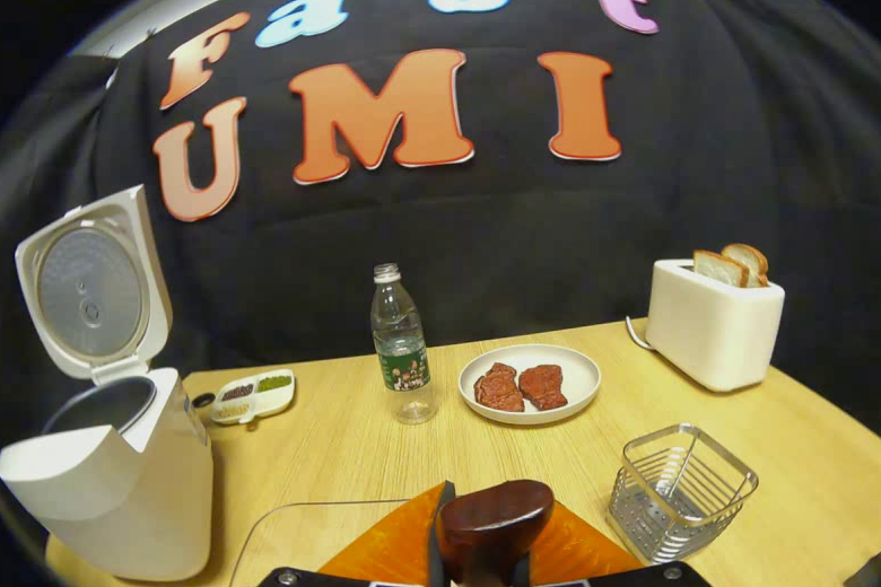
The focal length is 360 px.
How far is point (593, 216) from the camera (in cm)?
69.9
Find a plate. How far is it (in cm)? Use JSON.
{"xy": [524, 356], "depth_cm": 58.8}
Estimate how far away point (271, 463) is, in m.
0.382
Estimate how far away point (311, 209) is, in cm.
65.4
